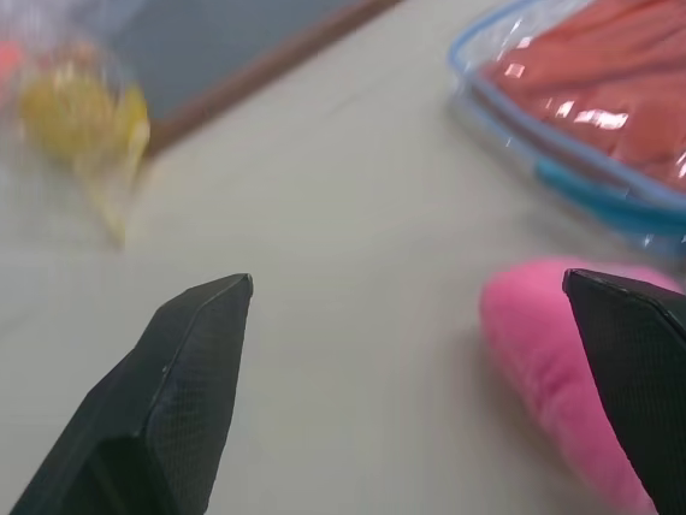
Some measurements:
What's the distance from my viewpoint to the spot at 649,37 (inches)? Just the number.
11.3
What's the distance from my viewpoint to the spot at 183,489 (inches)? Just the number.
2.5
What's the distance from my viewpoint to the spot at 117,189 (inches)? Just the number.
13.6
What's the distance from my viewpoint to the spot at 106,212 (inches)? Just the number.
13.9
What's the distance from my viewpoint to the spot at 106,185 (inches)? Just the number.
13.7
What's the distance from my viewpoint to the spot at 339,7 (inches)? Just the number.
16.8
What is the Euclidean distance between the spot at 339,7 and the spot at 106,212 (inches)? Just the number.
10.6
Straight-line distance, the spot at 106,185 to the spot at 84,154 (inches)? Just the number.
1.3
